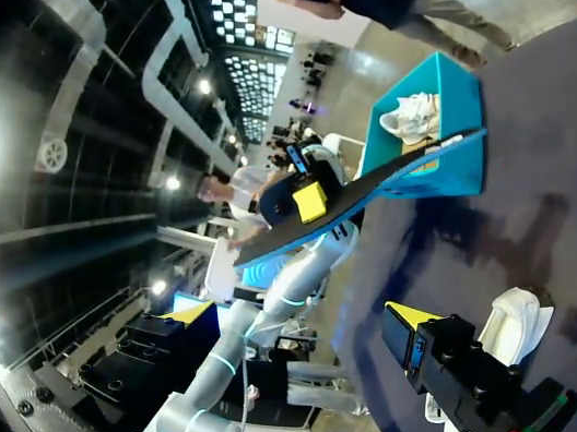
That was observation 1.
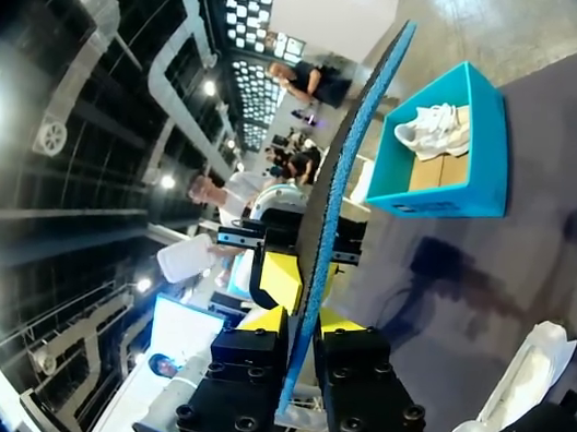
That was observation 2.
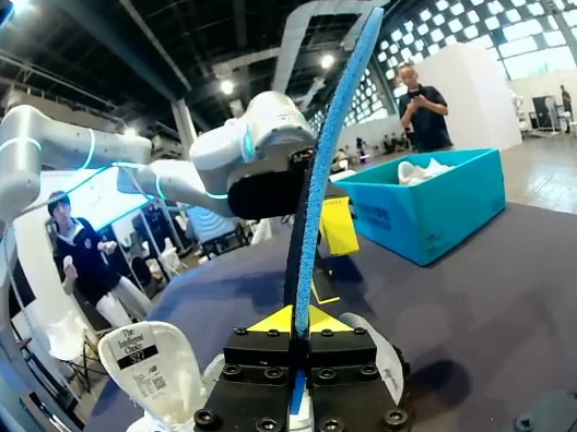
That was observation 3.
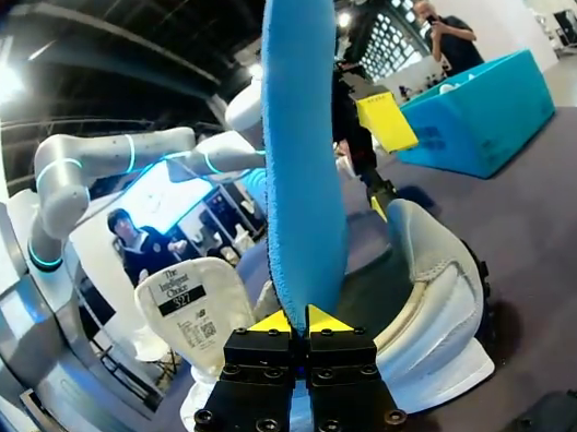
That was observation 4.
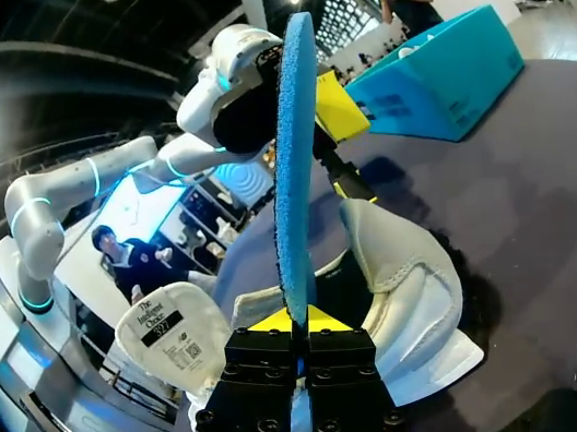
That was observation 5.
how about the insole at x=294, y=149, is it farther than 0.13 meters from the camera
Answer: no
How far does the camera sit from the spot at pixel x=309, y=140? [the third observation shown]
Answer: 0.31 meters
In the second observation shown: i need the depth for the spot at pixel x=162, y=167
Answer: 5.70 meters
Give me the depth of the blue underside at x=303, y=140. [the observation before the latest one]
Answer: 0.10 meters
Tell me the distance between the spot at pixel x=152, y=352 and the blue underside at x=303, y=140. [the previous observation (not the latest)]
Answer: 2.63 meters
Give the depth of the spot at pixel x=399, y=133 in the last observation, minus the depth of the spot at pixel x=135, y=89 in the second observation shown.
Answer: -3.20 meters
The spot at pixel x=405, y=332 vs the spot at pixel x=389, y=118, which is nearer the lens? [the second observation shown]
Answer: the spot at pixel x=405, y=332
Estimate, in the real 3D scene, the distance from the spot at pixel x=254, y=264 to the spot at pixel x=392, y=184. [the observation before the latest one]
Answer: 0.53 meters
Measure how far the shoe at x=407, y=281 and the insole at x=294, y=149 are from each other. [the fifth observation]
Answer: 0.07 meters
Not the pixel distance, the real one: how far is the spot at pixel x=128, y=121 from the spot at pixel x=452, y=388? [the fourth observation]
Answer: 5.85 meters
